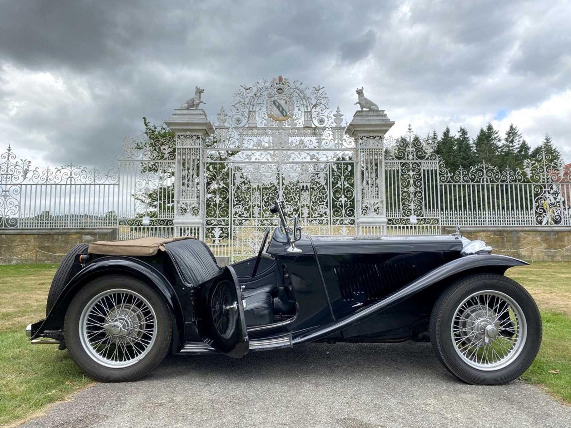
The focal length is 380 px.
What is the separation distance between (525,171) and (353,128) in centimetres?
533

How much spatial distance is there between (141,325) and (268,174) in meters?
7.88

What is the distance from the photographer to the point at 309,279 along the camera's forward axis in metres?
2.88

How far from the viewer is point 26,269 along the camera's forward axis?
385 inches

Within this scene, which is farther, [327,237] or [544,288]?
[544,288]

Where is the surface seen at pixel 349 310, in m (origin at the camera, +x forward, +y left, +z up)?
(2.96, -0.49, -0.75)

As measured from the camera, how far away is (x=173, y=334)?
9.06 feet

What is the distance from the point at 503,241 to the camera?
1122cm

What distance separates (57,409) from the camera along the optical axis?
2315mm

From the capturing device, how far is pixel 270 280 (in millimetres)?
3751

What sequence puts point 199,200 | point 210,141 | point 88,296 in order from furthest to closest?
point 210,141 → point 199,200 → point 88,296

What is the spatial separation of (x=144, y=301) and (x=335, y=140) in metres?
8.59

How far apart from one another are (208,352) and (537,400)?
2.20 meters

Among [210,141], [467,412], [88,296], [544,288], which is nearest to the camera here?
[467,412]

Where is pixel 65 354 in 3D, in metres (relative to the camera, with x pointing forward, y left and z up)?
(3.39, 1.95, -1.24)

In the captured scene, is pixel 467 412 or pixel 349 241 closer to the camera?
pixel 467 412

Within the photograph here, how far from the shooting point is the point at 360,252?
115 inches

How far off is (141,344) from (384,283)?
197 centimetres

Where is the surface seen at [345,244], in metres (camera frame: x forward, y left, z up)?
(2.95, -0.46, -0.23)

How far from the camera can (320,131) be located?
34.5ft

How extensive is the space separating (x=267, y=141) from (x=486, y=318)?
27.8 feet

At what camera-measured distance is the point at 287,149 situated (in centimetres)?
1050

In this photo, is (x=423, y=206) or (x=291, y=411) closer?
(x=291, y=411)
